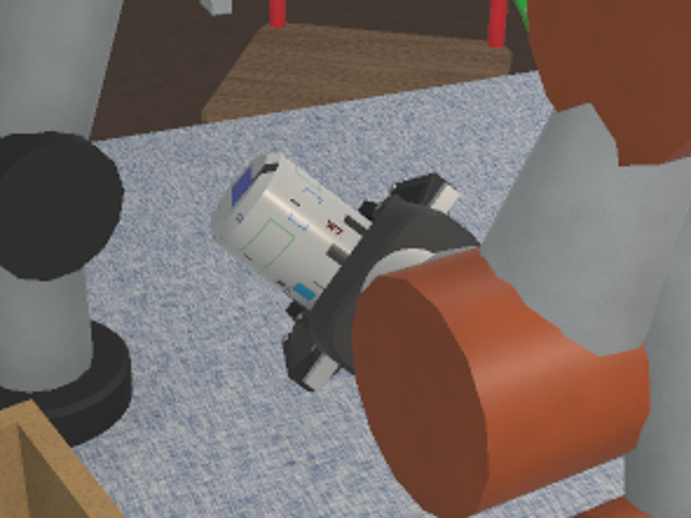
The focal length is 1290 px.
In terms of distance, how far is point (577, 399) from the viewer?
48.0cm

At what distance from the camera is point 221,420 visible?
89.9cm

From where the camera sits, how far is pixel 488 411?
1.513 feet

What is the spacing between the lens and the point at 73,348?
865 mm

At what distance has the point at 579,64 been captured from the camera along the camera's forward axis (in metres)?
0.460

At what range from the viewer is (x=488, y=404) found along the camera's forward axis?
46.2 cm

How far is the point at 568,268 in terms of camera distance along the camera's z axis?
0.472m

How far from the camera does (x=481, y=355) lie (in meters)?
0.464
